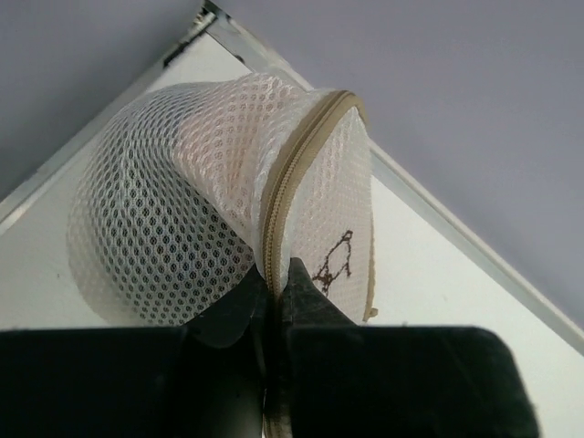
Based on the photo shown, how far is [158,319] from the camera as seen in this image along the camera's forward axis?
15.6cm

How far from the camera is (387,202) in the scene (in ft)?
1.03

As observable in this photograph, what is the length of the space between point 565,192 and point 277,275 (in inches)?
9.56

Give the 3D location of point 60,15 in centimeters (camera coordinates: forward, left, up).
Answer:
(17.4, 11.5, 10.2)

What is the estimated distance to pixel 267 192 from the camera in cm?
11.7

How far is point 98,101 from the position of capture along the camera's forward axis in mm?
255

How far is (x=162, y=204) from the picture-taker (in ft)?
0.49

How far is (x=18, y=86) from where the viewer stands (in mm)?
181

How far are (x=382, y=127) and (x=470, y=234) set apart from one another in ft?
0.46

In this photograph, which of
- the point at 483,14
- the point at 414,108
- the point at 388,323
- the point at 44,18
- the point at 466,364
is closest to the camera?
the point at 466,364

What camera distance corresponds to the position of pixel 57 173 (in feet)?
0.76

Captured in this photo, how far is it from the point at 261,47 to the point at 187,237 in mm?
218

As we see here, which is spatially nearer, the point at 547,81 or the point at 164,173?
the point at 164,173

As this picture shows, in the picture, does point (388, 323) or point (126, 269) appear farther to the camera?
point (388, 323)

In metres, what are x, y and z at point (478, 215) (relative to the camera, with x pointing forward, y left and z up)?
(0.323, -0.167, 0.008)

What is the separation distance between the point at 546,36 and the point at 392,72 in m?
0.09

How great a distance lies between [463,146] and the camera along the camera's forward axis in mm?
269

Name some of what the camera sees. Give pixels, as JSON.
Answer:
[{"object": "mesh laundry bag", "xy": [173, 192]}]
